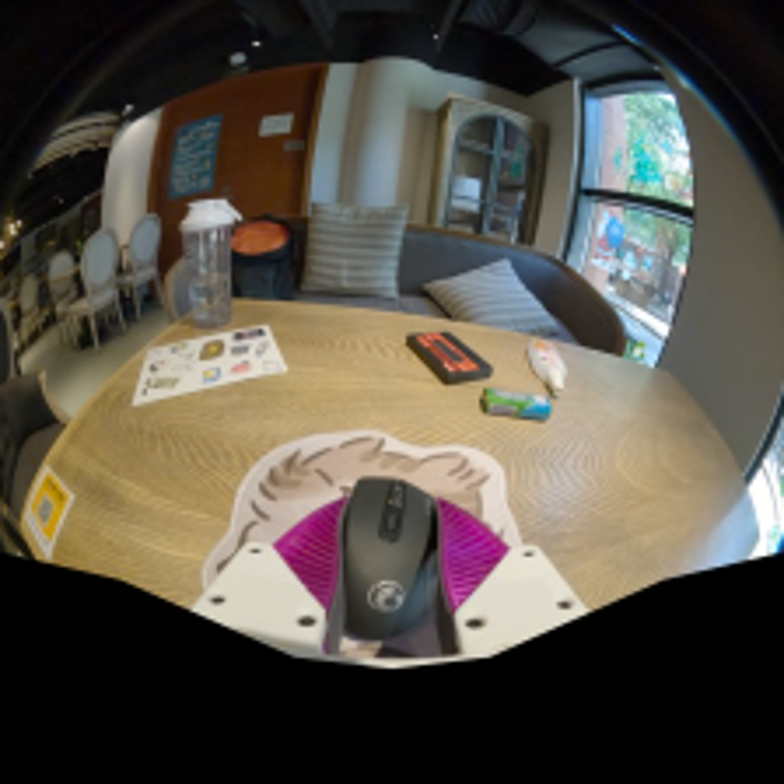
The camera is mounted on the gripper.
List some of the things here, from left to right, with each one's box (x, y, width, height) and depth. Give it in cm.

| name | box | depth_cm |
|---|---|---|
| white sticker sheet | [133, 326, 154, 80] | 38.3 |
| clear plastic bottle | [182, 200, 60, 129] | 34.3 |
| black backpack | [231, 214, 63, 87] | 109.6 |
| striped pillow | [301, 203, 109, 95] | 120.4 |
| black and red case | [406, 332, 88, 53] | 42.6 |
| striped pillow | [424, 259, 136, 77] | 117.6 |
| wooden glass cabinet | [430, 94, 116, 151] | 180.7 |
| green cylindrical tube | [483, 388, 70, 32] | 34.3 |

